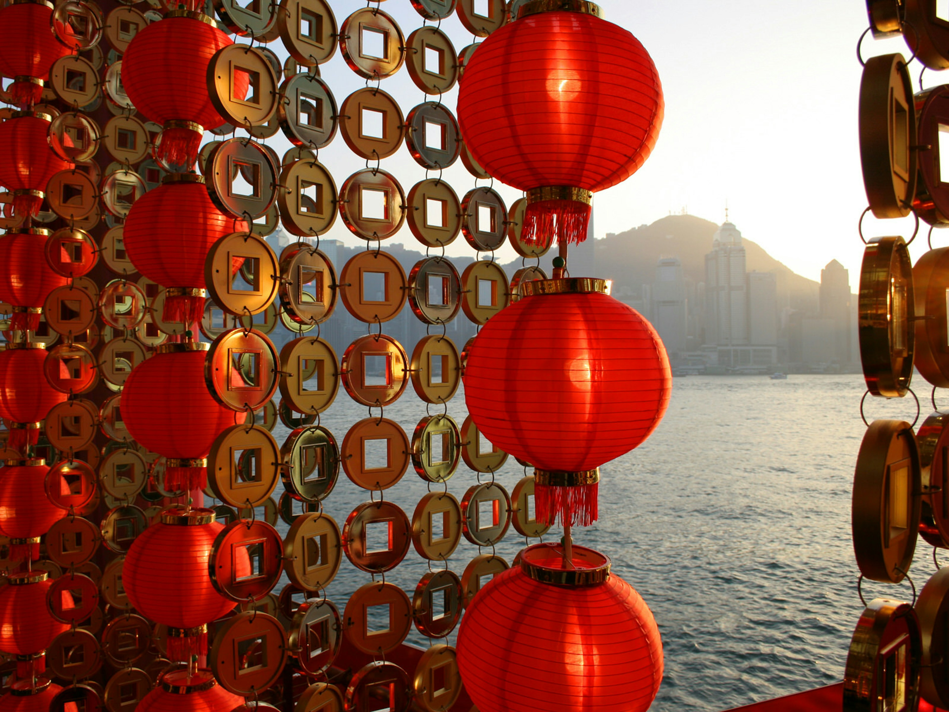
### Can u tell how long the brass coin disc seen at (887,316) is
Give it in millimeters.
About 220mm.

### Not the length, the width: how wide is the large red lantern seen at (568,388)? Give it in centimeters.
Around 37.4cm across.

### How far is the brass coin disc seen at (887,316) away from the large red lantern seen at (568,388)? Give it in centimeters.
Around 45.6cm.

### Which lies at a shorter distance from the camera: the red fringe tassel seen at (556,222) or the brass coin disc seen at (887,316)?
The brass coin disc is closest.

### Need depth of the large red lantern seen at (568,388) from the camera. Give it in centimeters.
Estimated at 130.4cm.

